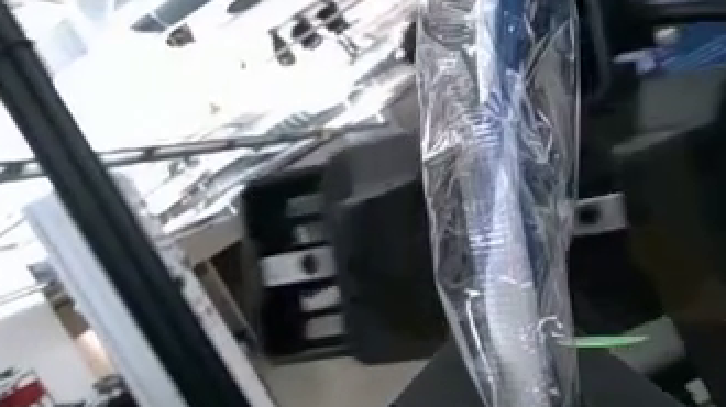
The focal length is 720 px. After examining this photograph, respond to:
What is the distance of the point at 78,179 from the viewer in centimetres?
58.7

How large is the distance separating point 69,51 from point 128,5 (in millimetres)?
379

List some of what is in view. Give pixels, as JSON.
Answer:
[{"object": "clear wrapper", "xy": [515, 405]}]

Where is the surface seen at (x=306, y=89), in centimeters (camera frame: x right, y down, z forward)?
(-34.7, -73.8, 475.6)

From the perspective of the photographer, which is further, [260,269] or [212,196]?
[212,196]

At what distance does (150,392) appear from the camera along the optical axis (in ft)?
13.972

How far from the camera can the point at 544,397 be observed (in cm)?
8.0

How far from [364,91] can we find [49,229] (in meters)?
2.053

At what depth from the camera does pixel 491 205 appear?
0.088 m

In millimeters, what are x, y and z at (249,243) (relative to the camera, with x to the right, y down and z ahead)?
(-33, 12, 219)

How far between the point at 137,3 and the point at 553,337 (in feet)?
13.335

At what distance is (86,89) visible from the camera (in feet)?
13.573

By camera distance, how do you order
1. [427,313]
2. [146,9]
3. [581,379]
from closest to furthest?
[581,379]
[427,313]
[146,9]

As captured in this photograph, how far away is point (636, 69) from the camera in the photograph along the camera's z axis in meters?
0.202

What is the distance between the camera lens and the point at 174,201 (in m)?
4.776

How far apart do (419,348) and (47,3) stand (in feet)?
13.535

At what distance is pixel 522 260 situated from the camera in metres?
0.086

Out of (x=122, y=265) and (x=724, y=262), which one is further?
(x=122, y=265)
